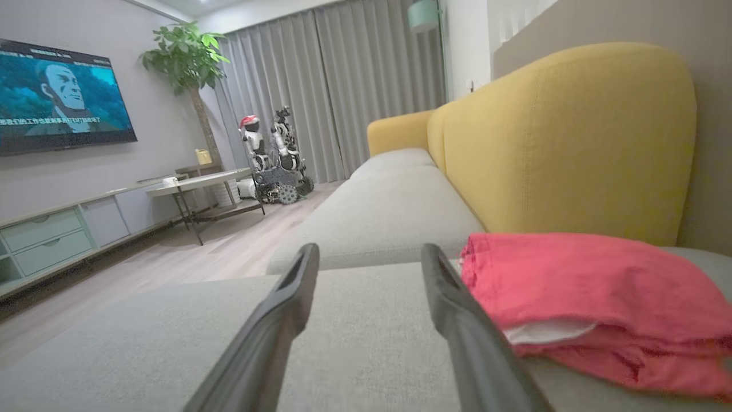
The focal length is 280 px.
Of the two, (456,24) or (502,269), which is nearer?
(502,269)

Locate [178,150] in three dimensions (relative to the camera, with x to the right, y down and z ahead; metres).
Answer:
(-1.995, -0.831, 2.949)

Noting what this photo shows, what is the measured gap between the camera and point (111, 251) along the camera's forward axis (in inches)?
92.43

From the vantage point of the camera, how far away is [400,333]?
11.91 inches

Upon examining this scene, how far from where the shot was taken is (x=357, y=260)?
65.1 centimetres

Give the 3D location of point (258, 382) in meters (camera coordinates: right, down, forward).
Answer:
(-0.025, 0.035, 0.064)

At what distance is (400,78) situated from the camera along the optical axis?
3.375 m

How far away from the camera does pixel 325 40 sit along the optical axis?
131.83 inches

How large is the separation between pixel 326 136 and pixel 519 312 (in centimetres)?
376.8

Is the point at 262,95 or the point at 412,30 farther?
the point at 262,95

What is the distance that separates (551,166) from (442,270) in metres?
0.512

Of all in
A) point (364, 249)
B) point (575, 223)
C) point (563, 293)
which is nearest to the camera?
point (563, 293)

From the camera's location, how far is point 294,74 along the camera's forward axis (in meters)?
3.510

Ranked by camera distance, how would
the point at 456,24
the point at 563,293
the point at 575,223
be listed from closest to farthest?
the point at 563,293, the point at 575,223, the point at 456,24

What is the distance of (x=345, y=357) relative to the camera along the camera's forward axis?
284 mm

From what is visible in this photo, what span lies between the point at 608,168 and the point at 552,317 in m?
0.418

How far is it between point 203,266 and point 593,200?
1826 millimetres

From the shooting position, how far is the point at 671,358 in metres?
0.195

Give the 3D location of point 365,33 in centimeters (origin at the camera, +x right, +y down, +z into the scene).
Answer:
(-1.3, -228.4, 326.7)

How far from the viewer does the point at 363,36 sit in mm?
3282

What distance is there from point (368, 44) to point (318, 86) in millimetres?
764

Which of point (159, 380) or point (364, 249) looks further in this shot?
point (364, 249)

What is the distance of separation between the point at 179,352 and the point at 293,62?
3887 mm
